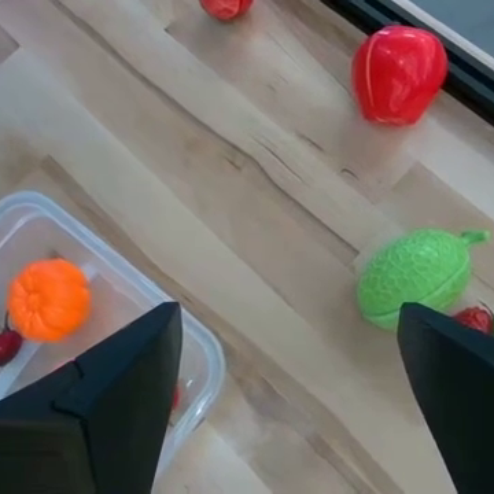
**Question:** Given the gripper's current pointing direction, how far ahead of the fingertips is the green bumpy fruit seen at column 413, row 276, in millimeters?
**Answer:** 131 mm

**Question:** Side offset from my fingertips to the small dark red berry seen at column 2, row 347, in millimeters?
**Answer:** 180 mm to the left

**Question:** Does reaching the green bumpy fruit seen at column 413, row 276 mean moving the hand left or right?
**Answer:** right

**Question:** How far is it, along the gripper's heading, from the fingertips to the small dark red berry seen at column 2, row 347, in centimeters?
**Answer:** 15.3 cm

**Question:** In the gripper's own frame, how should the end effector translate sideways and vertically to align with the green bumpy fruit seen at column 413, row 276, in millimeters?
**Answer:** 74 mm to the right; 47 mm down

